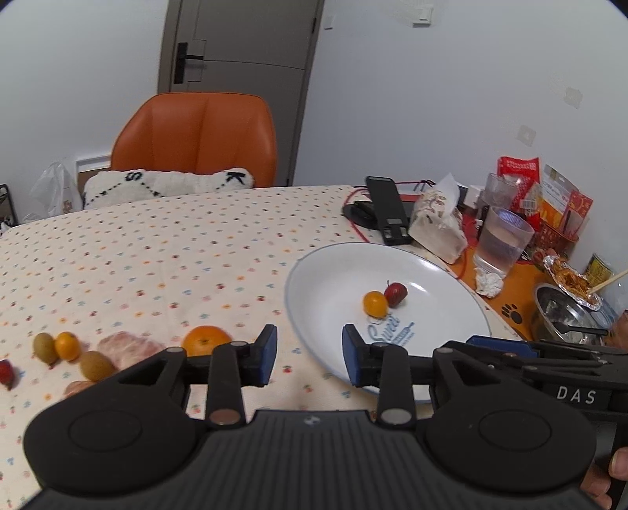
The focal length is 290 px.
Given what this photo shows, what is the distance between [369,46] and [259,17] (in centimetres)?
66.5

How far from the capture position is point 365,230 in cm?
45.2

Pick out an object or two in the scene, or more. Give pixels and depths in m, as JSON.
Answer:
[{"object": "peeled pinkish fruit", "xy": [125, 344], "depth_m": 0.194}, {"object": "crumpled tissue", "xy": [489, 281], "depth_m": 0.365}, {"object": "white plate", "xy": [325, 282], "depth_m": 0.298}, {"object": "orange chair", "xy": [196, 137], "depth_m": 0.710}, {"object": "dark red fruit", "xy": [395, 293], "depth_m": 0.290}, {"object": "small orange fruit", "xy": [375, 304], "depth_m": 0.276}]

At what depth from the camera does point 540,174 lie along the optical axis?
1.874 ft

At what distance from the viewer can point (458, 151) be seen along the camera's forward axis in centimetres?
83.7

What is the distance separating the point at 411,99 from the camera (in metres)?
0.950

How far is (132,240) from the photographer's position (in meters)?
0.332

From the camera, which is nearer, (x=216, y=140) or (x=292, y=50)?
(x=216, y=140)

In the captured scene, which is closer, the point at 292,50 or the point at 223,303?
the point at 223,303

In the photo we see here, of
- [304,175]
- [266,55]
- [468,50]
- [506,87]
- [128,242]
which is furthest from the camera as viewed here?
[304,175]

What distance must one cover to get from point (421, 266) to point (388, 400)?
0.931 feet

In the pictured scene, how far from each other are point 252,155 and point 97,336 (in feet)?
1.916

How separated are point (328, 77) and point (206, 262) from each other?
57.76 inches

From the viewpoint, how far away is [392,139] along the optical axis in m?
1.088

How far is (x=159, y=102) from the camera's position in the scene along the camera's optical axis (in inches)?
25.66

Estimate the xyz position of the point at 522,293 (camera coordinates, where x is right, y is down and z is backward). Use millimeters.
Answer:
(348, 50, -391)

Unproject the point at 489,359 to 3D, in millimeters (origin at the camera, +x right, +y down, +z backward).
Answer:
(94, 51, -128)

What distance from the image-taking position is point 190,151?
720mm
